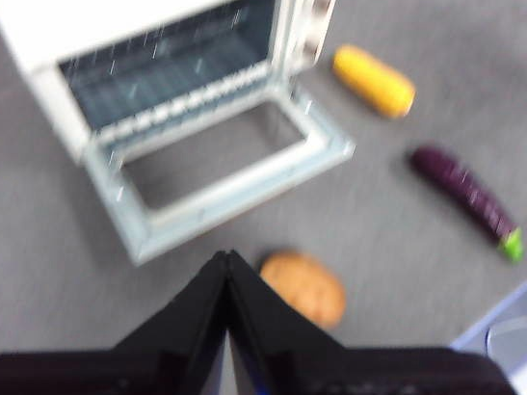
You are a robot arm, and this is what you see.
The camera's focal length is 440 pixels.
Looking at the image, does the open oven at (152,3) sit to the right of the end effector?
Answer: no
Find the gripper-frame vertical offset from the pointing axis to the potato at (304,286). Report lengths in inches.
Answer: The gripper should go 7.7in down.
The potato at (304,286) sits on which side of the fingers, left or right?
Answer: Confirmed: right.
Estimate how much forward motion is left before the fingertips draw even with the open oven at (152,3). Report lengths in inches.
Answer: That'd be 13.9in.
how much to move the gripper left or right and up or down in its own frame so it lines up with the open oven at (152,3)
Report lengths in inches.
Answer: Go 2.8in left and 3.1in up.
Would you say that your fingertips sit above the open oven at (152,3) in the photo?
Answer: No.
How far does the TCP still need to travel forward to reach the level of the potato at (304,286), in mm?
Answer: 281mm from the fingertips.
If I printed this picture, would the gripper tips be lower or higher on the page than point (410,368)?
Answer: The gripper tips are higher in the picture.
